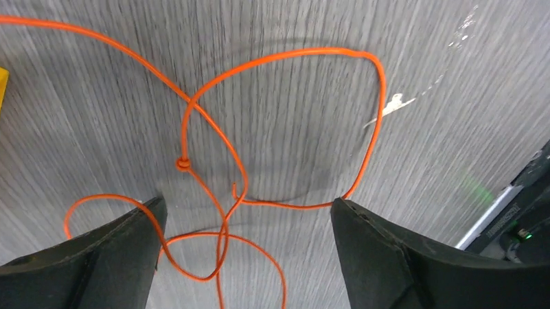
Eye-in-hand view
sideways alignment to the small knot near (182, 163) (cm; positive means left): 3.0
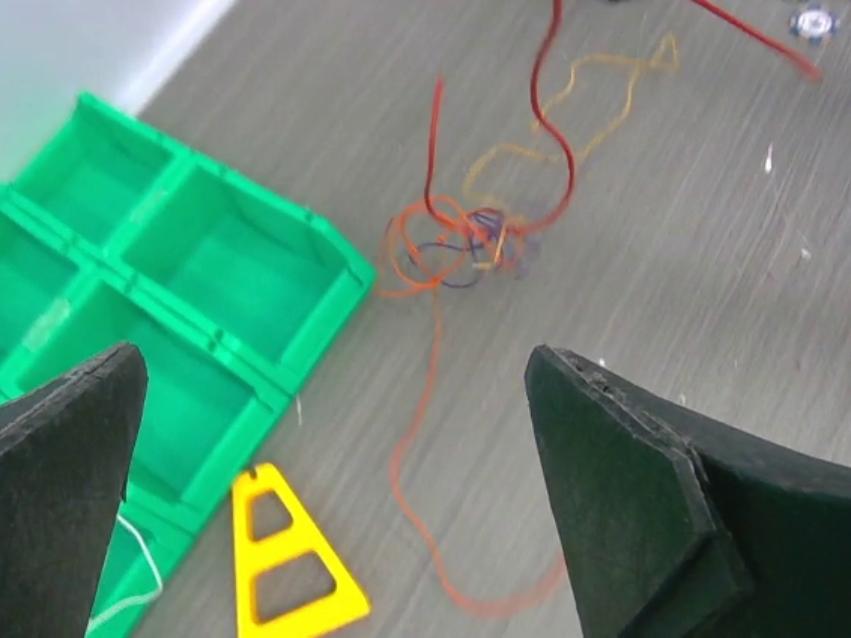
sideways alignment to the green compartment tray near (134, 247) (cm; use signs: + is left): 17.7
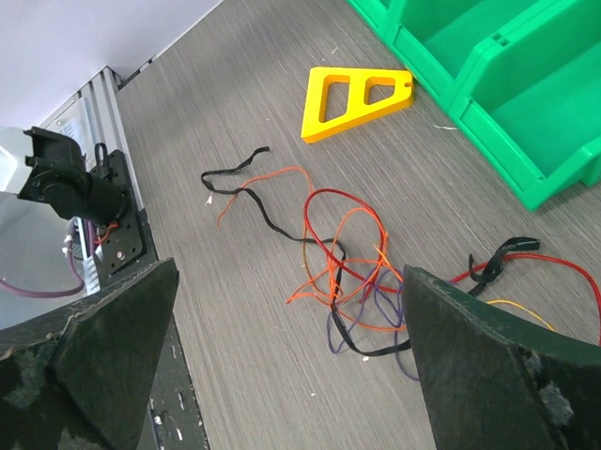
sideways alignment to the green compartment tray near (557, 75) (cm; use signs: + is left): -24.5
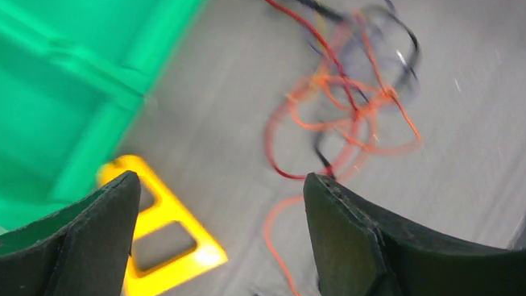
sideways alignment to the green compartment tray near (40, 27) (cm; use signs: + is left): 13.0
